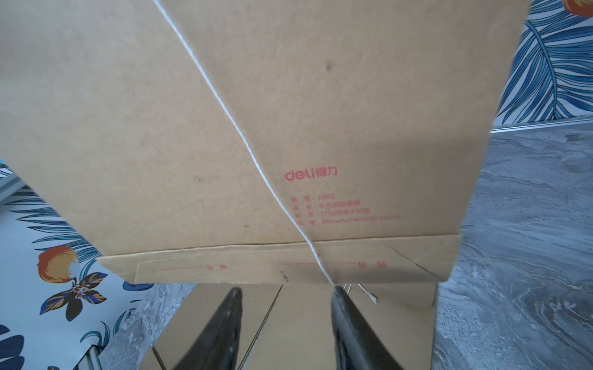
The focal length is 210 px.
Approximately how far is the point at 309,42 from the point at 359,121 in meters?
0.03

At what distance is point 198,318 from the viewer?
454 millimetres

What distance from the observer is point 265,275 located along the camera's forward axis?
0.511ft

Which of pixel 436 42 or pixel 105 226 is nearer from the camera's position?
pixel 436 42

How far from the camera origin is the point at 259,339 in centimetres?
35.9

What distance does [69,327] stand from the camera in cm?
52.2

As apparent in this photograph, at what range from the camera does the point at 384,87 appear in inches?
3.02

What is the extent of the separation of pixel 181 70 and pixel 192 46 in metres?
0.01

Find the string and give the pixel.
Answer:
(244, 141)

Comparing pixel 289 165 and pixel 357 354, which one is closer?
pixel 357 354

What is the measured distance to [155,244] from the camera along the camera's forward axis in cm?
15.9

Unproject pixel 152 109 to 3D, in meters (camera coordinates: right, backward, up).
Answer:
(-0.064, -0.098, 0.031)

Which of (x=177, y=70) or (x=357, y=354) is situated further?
(x=177, y=70)

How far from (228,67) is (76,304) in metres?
0.77

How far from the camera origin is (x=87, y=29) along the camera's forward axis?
83 millimetres

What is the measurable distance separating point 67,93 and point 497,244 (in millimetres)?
467

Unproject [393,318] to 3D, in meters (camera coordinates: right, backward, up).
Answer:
(0.149, -0.291, -0.180)

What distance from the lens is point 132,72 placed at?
8.9 centimetres
